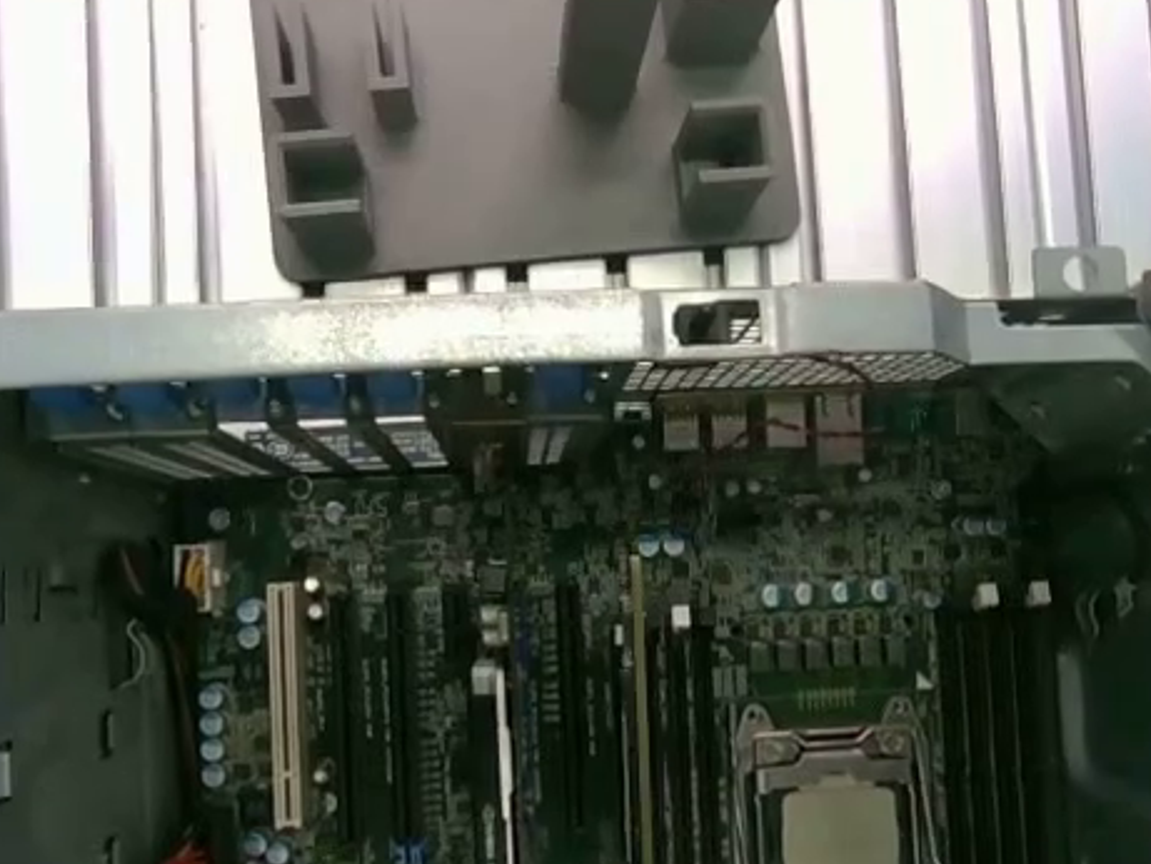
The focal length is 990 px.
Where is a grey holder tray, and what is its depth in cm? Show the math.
Position in the image: (493, 91)
Edges: (263, 104), (780, 61)
Size in pixels = √((780 − 263)² + (104 − 61)²) = 519 px
Physical size ≈ 20.3 cm
Distance from the camera = focal length × physical size / size in pixels = 990 × 20.3 / 519 = 38.7 cm
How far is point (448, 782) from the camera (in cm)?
35.7
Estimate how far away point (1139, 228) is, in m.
0.41
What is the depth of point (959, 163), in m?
0.41
